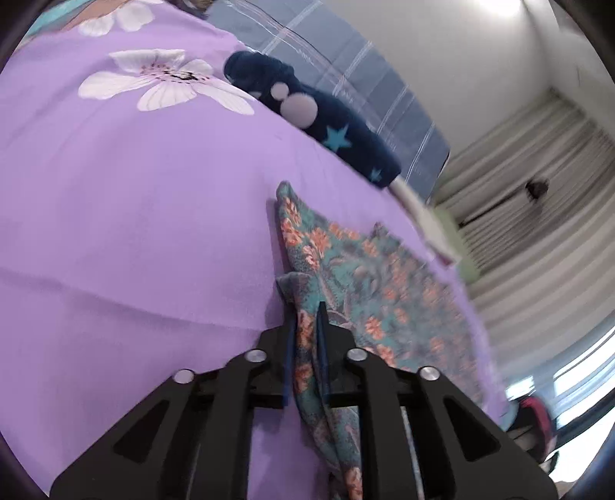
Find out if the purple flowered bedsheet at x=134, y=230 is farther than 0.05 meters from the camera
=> yes
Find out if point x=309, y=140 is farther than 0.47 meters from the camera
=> no
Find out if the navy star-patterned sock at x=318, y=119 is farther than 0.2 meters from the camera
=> yes
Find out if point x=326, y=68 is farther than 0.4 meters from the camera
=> yes
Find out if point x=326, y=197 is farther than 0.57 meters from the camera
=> no
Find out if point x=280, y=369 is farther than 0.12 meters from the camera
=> no
